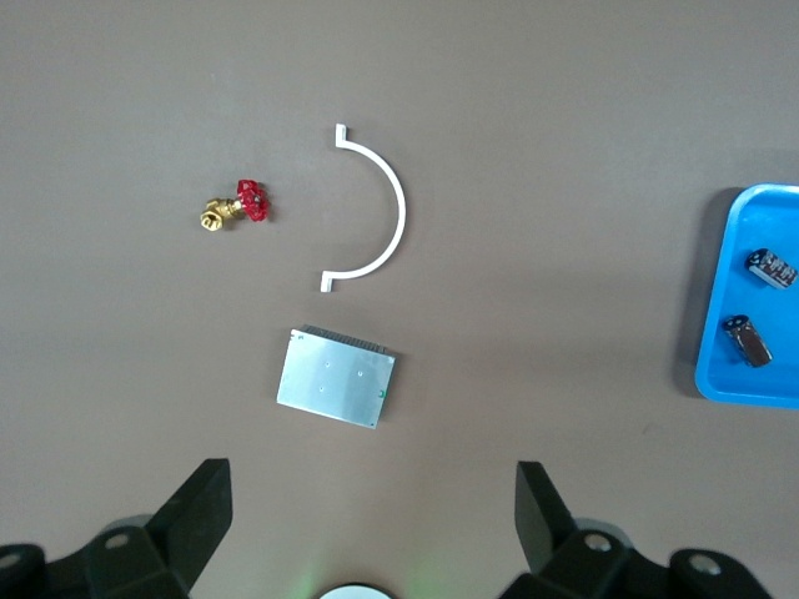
the grey metal box at (336, 377) lateral offset from jaws ... Left 7 cm
